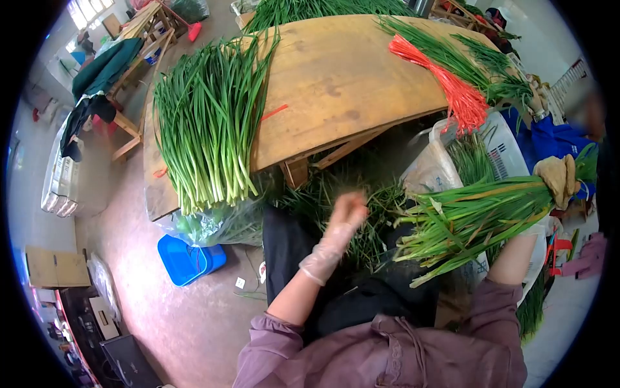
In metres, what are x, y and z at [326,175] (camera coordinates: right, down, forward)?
(0.055, -0.043, 0.673)

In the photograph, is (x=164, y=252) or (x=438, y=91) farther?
(x=164, y=252)

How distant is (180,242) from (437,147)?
112.6 centimetres

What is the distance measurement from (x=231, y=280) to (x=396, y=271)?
29.60 inches

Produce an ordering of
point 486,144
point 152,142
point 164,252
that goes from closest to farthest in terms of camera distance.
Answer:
1. point 152,142
2. point 486,144
3. point 164,252

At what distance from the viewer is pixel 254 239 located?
2.284 ft

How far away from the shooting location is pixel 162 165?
34.0 cm

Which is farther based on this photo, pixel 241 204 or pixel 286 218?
pixel 241 204

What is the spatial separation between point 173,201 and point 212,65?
340 millimetres

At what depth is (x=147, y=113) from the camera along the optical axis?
0.387 metres

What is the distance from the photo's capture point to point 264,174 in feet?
2.150

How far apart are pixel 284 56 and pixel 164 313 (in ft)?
4.439

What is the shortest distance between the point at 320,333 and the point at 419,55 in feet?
2.377

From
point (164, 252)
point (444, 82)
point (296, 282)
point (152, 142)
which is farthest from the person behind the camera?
point (164, 252)

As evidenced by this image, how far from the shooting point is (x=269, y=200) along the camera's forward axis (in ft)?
2.187

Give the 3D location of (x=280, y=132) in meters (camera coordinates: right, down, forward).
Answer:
(-0.055, -0.103, 0.357)

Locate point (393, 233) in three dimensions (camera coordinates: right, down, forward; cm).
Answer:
(28.2, 15.3, 62.3)

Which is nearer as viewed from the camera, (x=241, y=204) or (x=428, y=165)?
(x=428, y=165)

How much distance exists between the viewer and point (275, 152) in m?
0.347

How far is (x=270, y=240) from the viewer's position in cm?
49.1

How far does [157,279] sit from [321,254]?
1096 millimetres

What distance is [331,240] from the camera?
33.4 centimetres

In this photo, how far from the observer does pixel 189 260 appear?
0.808 meters
